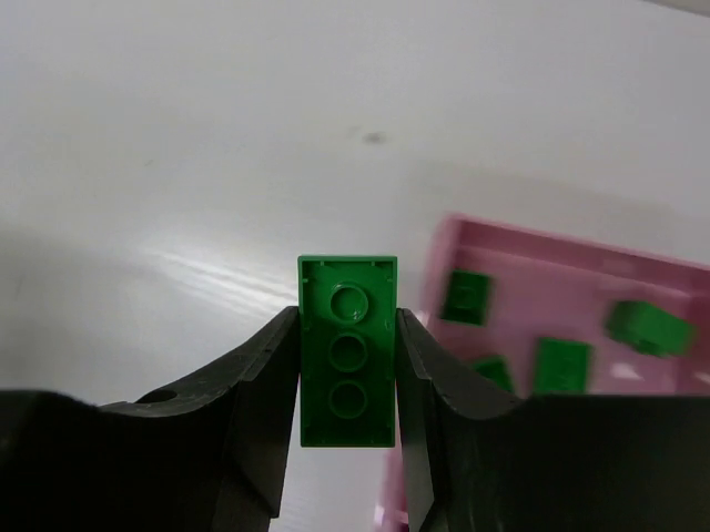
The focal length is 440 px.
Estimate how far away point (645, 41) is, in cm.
28.7
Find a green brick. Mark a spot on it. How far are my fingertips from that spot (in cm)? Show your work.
Where the fingertips would meet: pixel (347, 318), depth ≈ 14.9 cm
Green brick: pixel (346, 293), depth ≈ 13.4 cm
Ahead = object depth - fingertip depth = 13.4 - 14.9 = -1.5 cm
Right of the fingertips ≈ 0.0 cm
Down from the fingertips ≈ -1.0 cm
Distance = sqrt(ahead^2 + right^2 + down^2) = sqrt((-1.5)^2 + 0.0^2 + (-1.0)^2) = 1.8 cm
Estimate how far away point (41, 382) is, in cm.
28.6
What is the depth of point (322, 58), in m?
0.295
